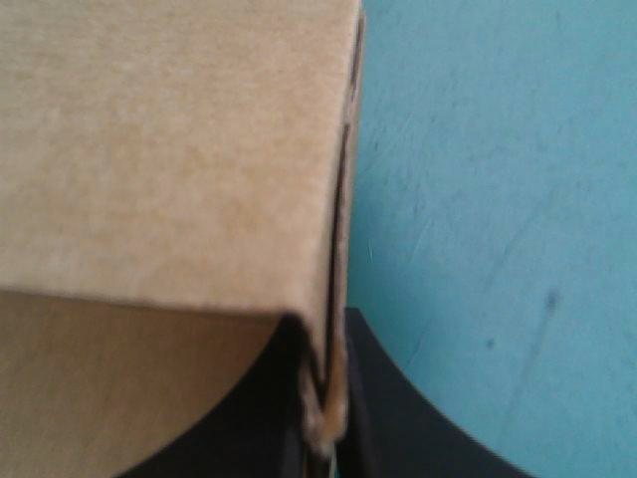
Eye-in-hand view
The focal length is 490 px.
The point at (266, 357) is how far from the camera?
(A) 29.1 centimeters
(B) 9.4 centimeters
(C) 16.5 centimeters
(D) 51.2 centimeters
(B) 9.4 centimeters
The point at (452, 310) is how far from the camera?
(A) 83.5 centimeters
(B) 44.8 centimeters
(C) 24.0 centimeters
(C) 24.0 centimeters
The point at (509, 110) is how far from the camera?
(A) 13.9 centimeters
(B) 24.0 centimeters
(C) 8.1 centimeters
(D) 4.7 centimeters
(B) 24.0 centimeters
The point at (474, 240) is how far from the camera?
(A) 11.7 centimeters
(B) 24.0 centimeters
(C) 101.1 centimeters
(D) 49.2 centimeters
(B) 24.0 centimeters
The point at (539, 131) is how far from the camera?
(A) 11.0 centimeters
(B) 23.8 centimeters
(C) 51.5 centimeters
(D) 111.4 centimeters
(B) 23.8 centimeters
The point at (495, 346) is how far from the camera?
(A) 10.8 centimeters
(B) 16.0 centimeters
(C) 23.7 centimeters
(C) 23.7 centimeters
